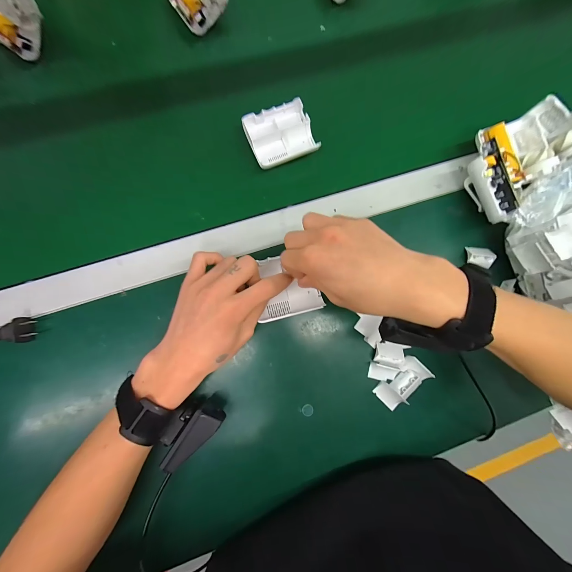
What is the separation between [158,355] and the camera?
242 millimetres

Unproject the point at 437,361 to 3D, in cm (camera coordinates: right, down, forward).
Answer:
(18.6, 9.3, 31.0)

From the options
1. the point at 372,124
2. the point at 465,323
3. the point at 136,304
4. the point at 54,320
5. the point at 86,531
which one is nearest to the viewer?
the point at 465,323

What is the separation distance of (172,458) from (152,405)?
63 mm

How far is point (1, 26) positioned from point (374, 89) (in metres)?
0.612

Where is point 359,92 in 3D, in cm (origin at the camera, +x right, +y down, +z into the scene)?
(17.0, -44.7, 58.5)

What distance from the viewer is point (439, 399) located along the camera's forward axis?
12.07 inches

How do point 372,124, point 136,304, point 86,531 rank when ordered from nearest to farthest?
point 86,531 → point 136,304 → point 372,124

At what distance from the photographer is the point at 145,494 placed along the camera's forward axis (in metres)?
0.255

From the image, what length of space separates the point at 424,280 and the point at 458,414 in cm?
22.1

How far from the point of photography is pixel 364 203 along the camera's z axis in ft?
1.089

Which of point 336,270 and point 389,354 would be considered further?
point 389,354

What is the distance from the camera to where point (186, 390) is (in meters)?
0.239

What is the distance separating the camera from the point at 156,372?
0.238 metres

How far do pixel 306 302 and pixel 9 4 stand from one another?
0.480 m

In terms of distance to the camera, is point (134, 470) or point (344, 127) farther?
point (344, 127)

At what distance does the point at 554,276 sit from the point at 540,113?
0.219 metres

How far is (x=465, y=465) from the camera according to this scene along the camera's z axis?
26.45 inches

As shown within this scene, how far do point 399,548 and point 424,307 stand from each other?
0.563 ft

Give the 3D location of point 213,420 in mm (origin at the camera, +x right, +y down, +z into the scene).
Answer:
(-72, 134, 253)

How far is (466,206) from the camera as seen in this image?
1.089ft

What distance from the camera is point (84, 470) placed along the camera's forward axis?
0.703ft

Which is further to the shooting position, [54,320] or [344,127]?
[344,127]
